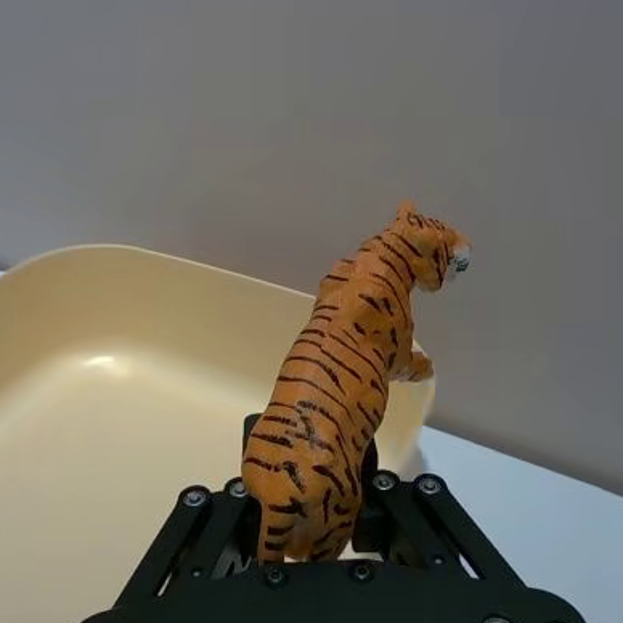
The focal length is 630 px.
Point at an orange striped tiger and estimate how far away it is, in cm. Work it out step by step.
Pixel: (317, 426)
Opposite edges: (284, 358), (385, 405)
Size in the image = √((385 − 284)² + (405 − 358)²) = 111 px
Real size ≈ 2.7 cm
Distance from the camera = focal length × real size / size in the image = 630 × 2.7 / 111 = 15.3 cm
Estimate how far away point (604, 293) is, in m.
0.287
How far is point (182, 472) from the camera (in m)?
0.338
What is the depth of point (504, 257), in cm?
30.1
